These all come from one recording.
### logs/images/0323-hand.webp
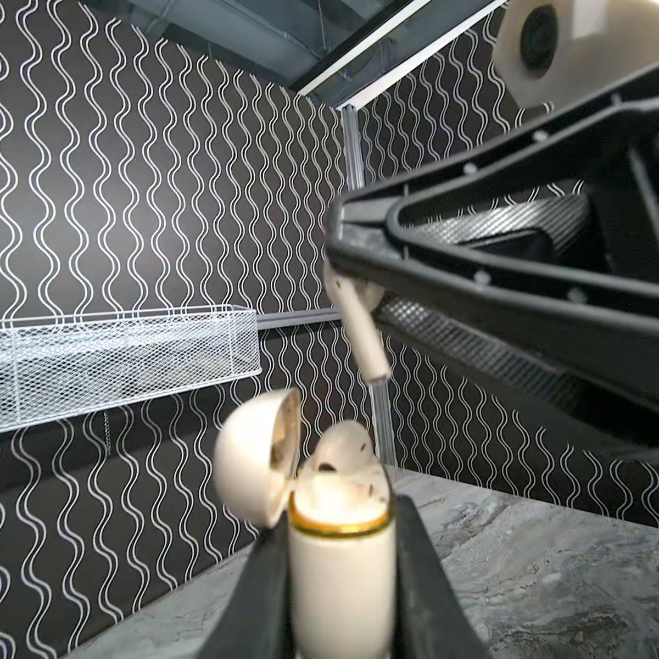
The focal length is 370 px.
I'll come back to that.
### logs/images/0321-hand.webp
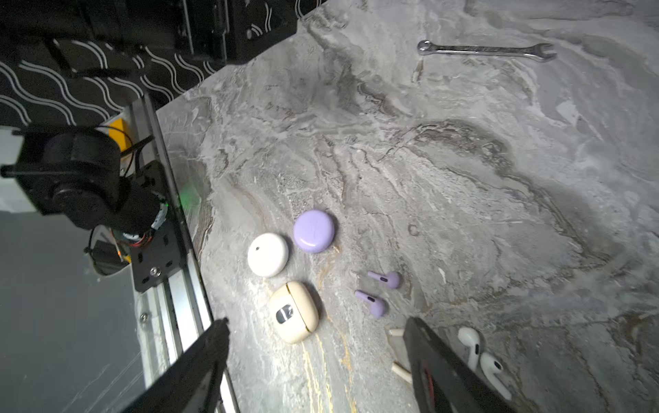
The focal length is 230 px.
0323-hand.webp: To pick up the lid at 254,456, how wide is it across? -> The width of the lid at 254,456 is 1.9 centimetres.
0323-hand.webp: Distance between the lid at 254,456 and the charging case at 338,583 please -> The 3D distance between the lid at 254,456 and the charging case at 338,583 comes to 2.7 centimetres.
